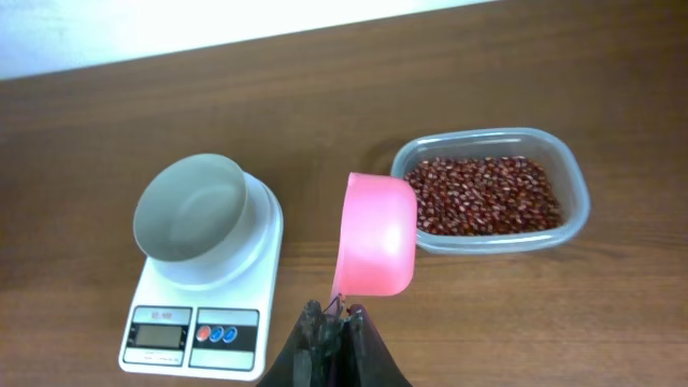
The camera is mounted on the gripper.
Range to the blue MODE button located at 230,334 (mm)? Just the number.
337
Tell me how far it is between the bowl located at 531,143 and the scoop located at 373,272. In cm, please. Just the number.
29.2
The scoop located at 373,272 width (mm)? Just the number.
23
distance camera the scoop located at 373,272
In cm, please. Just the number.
10.5
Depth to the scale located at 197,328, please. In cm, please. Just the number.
34.6
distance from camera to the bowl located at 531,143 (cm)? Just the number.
33.0
